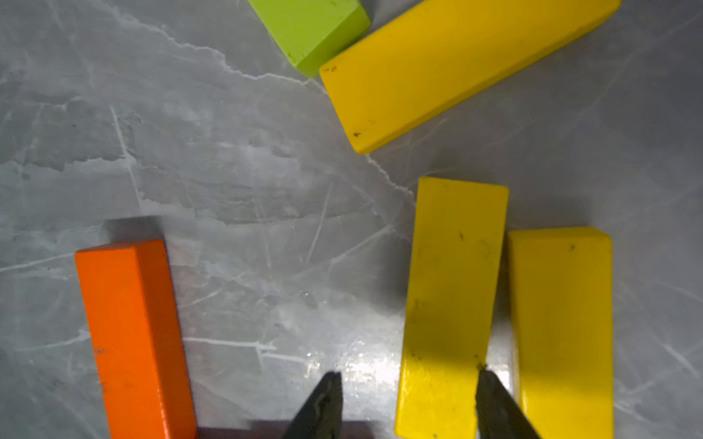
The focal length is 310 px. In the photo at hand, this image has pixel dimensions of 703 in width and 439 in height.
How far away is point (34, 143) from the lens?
163 millimetres

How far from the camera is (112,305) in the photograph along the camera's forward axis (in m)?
0.145

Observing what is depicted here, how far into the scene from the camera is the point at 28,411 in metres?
0.188

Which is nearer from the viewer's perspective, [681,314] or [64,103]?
[681,314]

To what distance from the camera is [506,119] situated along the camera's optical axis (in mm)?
103

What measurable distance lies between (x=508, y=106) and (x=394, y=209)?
54 mm

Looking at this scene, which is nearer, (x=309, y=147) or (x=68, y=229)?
(x=309, y=147)

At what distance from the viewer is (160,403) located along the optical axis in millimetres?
145

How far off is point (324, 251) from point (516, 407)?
0.274 feet

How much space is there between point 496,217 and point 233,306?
0.115m

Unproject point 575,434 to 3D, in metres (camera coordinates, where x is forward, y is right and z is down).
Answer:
(0.097, 0.076, 0.068)

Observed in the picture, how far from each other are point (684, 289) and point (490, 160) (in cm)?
8.0

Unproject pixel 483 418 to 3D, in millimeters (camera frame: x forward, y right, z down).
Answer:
(74, 33, 46)

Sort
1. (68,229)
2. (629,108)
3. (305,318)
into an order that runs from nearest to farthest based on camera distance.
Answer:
1. (629,108)
2. (305,318)
3. (68,229)

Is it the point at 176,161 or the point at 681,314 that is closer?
the point at 681,314

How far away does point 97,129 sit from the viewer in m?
0.153

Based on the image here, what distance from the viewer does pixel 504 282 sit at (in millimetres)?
111

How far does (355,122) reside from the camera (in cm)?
10.5

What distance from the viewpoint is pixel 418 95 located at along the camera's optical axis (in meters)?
0.098

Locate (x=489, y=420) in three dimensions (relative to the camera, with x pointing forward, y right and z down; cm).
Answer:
(7.1, 3.3, 4.5)

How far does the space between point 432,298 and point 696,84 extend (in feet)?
0.358

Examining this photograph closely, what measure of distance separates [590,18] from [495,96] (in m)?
0.033

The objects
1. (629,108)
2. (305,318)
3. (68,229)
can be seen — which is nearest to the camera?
(629,108)
